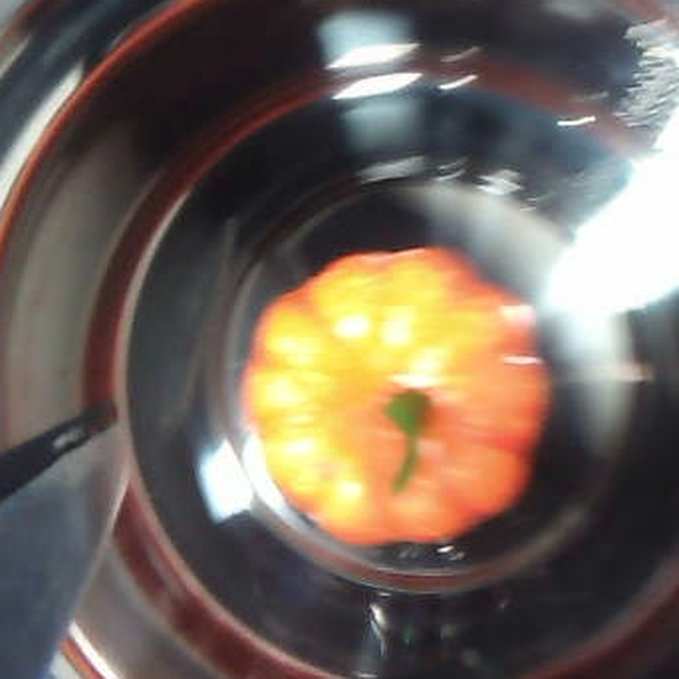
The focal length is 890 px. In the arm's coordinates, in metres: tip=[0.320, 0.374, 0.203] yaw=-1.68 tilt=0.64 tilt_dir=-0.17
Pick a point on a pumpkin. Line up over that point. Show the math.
Pumpkin: pixel (396, 396)
Going straight down, the gripper lands at: (421, 453)
Error right in the picture ~ -0.006 m
Error up in the picture ~ 0.013 m
Picture right, in the arm's axes = (cos(yaw), sin(yaw)) = (cos(-1.68), sin(-1.68)) = (-0.109, -0.994)
Picture up, in the arm's axes = (-sin(yaw), cos(yaw)) = (0.994, -0.109)
Move = error right * picture right + error up * picture up = -0.006 * (-0.109, -0.994) + 0.013 * (0.994, -0.109) = (0.014, 0.005) m
Goal = tip + move = (0.320, 0.374) + (0.014, 0.005) = (0.334, 0.379) m
Length of the move = sqrt(0.014**2 + 0.005**2) = 0.015 m
Lined up before moving (within 0.02 m)? 0.015 < 0.02, so yes
